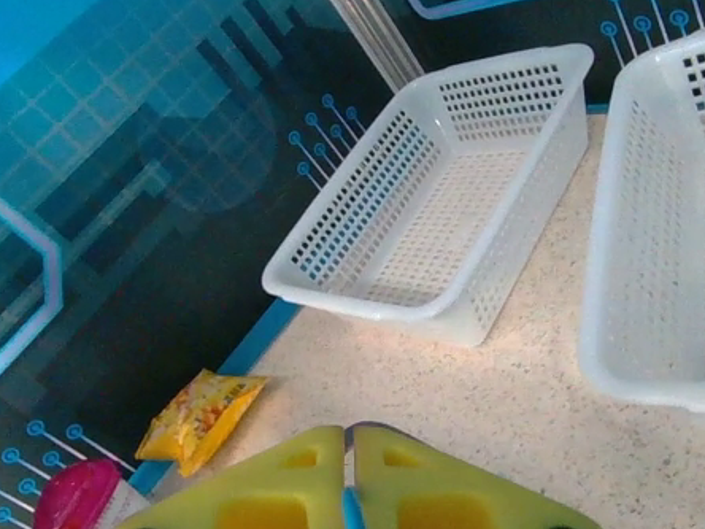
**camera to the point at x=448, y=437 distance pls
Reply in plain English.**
The range from the camera to the point at x=448, y=437 is 52.5 centimetres.

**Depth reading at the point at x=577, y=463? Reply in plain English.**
The camera is separated from the point at x=577, y=463 by 44.8 centimetres.

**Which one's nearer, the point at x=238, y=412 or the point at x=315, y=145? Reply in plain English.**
Between the point at x=238, y=412 and the point at x=315, y=145, the one closer to the camera is the point at x=238, y=412.

